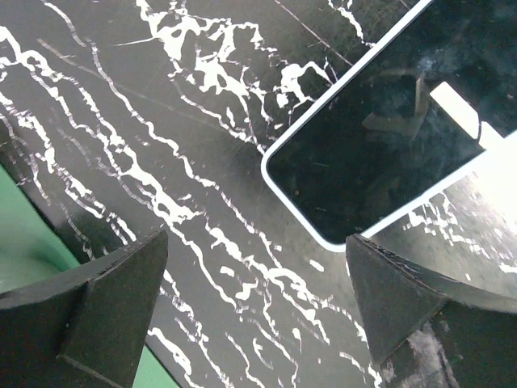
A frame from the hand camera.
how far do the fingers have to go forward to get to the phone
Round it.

roughly 2 inches

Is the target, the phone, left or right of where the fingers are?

right

